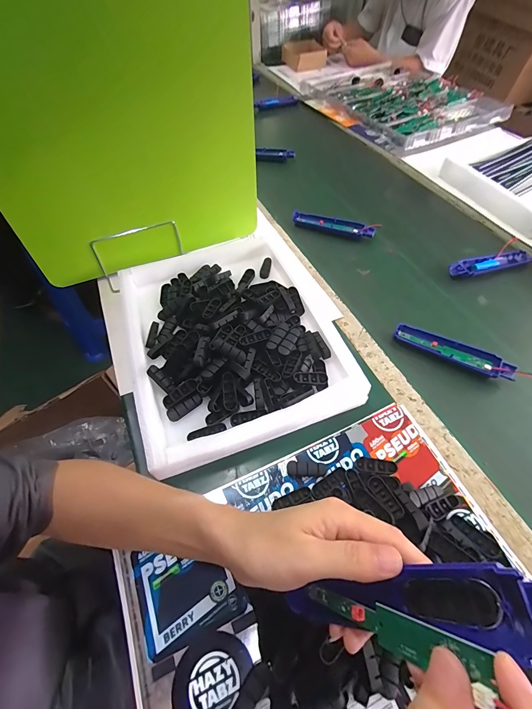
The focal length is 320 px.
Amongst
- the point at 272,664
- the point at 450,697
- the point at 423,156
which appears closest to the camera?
the point at 450,697

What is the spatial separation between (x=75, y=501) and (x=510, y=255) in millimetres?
797

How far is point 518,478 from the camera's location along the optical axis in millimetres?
418

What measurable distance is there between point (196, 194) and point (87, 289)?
84.2 centimetres

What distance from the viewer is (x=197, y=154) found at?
41.6cm

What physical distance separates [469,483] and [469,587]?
24.7 cm

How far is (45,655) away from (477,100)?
1.62 m

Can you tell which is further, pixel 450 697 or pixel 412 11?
pixel 412 11

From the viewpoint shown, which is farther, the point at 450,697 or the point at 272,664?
the point at 272,664

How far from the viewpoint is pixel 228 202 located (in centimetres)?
57.7

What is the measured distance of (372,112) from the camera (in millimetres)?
1007

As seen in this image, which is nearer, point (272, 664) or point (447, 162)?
point (272, 664)

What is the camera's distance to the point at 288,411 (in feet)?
1.29

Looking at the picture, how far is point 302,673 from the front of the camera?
0.26 meters

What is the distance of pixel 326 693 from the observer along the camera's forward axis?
0.26 meters

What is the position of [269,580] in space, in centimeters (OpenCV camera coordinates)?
(0.2, 14.9, 20.9)

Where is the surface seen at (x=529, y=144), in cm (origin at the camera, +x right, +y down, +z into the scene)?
(66.6, -53.0, 80.5)

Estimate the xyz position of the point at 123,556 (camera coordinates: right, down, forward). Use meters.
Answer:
(-0.148, 0.209, 0.329)

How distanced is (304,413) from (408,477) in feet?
0.46

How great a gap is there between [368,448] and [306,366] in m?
0.13

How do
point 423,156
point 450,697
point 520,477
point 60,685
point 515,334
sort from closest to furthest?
point 450,697, point 60,685, point 520,477, point 515,334, point 423,156

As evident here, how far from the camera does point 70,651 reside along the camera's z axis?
1.072 feet

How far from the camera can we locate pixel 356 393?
1.385 ft
